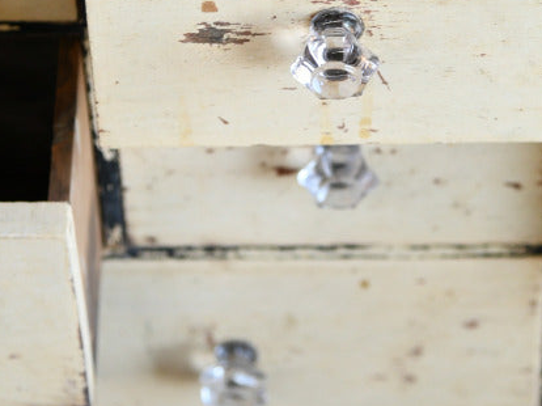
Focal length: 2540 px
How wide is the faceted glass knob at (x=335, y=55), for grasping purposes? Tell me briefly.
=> Probably around 33 mm.
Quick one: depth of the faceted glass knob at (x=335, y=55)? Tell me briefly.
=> About 1046 mm.
